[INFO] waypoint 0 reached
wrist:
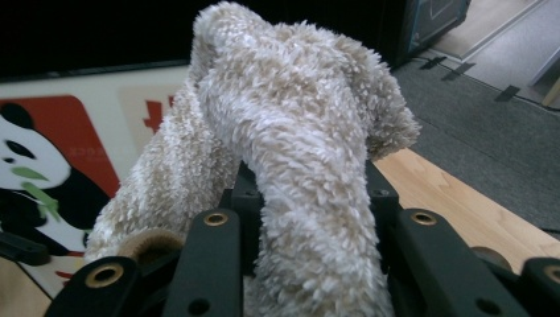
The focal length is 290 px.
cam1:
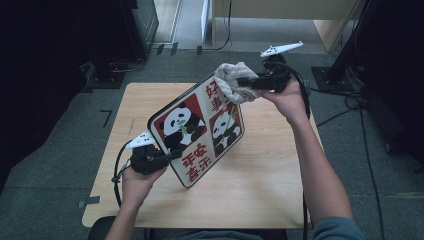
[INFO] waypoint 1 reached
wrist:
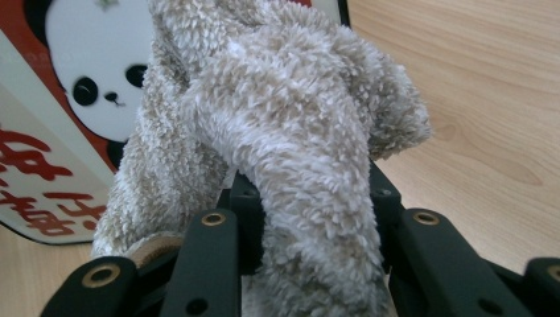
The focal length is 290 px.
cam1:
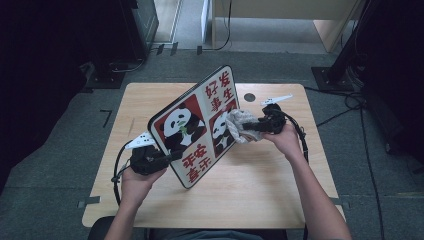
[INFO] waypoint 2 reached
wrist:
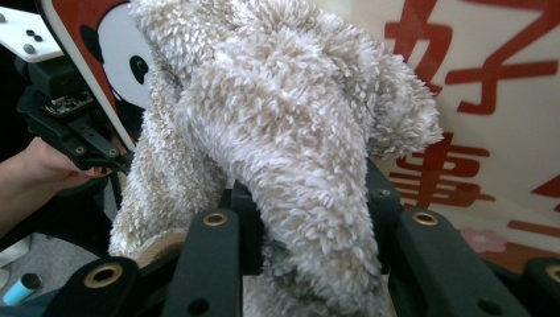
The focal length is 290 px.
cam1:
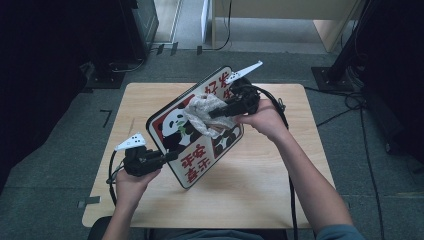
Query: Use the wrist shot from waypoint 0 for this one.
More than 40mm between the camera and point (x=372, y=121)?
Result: Yes
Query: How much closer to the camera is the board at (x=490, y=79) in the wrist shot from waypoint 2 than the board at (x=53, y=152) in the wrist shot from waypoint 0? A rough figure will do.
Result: 98mm
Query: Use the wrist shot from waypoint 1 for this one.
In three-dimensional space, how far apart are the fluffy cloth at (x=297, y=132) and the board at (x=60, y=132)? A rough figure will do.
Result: 163mm
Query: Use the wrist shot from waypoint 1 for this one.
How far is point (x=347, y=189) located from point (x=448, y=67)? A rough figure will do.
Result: 201mm
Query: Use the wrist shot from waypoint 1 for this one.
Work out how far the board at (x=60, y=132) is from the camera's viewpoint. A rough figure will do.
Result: 169mm
